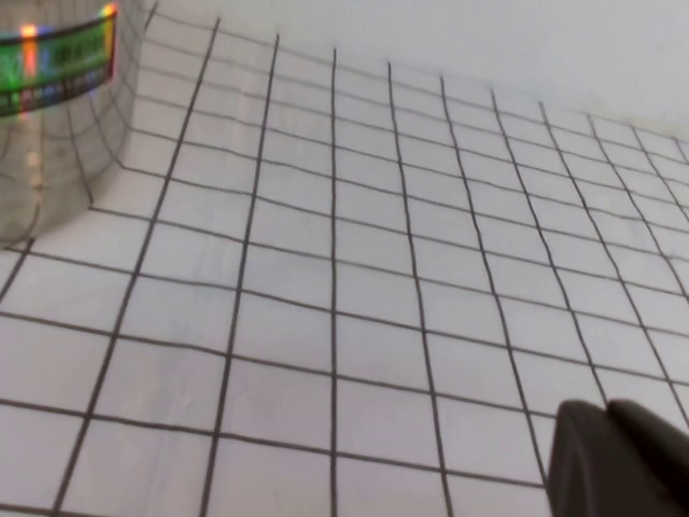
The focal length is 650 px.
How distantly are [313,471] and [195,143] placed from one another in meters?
0.221

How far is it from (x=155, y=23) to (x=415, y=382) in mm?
343

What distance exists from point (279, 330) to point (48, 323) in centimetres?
9.9

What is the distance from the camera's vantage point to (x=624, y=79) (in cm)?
58.4

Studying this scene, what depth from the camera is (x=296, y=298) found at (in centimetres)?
32.9

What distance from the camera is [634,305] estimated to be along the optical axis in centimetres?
41.5

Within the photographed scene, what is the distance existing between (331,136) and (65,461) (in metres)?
0.285

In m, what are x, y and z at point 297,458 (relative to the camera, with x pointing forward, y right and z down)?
(0.265, -0.018, 0.075)

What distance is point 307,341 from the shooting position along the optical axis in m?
0.311

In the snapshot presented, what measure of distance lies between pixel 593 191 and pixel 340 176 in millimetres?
215

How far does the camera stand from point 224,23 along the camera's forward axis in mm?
522

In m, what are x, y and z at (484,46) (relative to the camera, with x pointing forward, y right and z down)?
(0.556, 0.120, -0.191)

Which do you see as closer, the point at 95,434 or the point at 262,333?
the point at 95,434

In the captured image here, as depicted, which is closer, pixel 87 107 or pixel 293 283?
pixel 87 107

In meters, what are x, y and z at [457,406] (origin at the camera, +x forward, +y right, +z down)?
(0.311, 0.054, 0.064)

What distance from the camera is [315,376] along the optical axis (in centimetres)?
29.7

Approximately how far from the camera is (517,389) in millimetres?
331

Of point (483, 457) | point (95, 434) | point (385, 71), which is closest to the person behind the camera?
point (95, 434)

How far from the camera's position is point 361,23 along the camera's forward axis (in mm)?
537

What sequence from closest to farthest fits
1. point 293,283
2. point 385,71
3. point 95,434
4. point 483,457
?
point 95,434 < point 483,457 < point 293,283 < point 385,71

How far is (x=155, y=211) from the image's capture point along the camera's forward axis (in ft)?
1.123

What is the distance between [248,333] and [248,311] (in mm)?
13

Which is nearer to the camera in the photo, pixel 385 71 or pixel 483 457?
pixel 483 457
